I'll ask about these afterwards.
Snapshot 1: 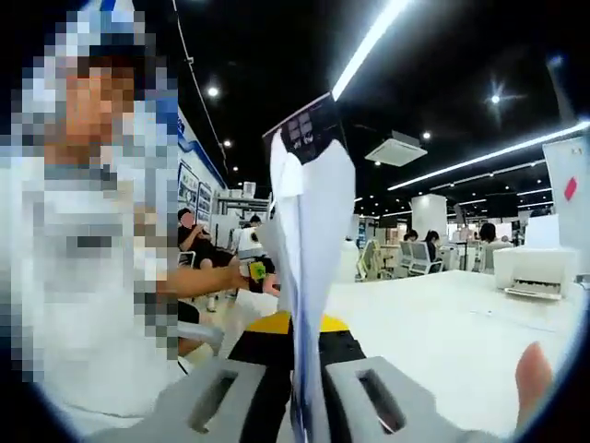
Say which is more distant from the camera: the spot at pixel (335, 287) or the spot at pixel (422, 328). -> spot at pixel (335, 287)
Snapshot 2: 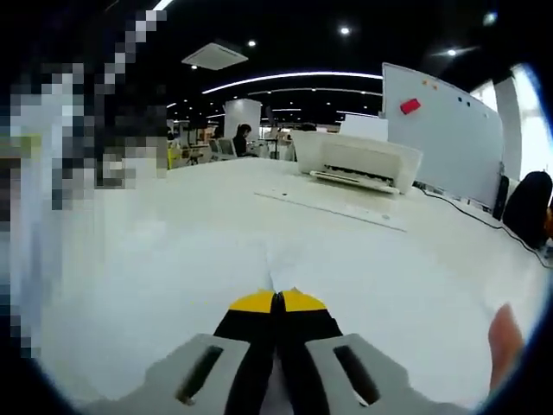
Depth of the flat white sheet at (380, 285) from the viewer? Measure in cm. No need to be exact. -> 13
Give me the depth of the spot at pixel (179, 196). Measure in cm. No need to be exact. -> 33
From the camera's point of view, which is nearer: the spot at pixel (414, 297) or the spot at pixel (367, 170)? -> spot at pixel (414, 297)
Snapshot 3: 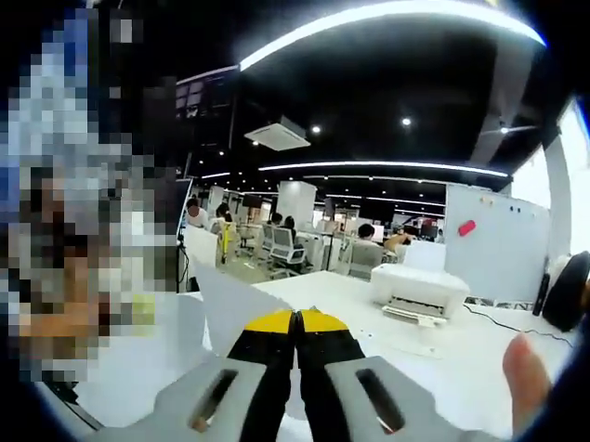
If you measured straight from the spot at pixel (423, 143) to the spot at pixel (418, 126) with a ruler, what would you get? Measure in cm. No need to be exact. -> 57
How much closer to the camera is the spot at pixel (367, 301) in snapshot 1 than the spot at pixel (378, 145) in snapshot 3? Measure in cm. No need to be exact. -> 301
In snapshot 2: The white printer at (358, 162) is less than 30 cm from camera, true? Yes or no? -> no
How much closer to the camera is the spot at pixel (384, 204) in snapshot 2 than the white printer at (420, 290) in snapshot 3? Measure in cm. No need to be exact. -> 26
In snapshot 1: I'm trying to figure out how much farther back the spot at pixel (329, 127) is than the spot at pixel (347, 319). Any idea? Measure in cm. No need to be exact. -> 40
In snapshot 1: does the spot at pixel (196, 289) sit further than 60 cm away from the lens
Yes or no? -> no
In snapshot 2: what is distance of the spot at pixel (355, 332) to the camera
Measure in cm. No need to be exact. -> 9
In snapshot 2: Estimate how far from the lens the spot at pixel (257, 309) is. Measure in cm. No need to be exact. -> 8
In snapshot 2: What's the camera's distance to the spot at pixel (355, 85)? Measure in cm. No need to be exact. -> 379
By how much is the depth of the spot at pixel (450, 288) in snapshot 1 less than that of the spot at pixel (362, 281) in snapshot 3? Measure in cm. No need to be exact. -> 52
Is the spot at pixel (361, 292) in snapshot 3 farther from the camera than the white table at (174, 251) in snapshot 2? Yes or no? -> yes
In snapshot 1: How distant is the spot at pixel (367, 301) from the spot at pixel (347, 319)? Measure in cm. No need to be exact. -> 15
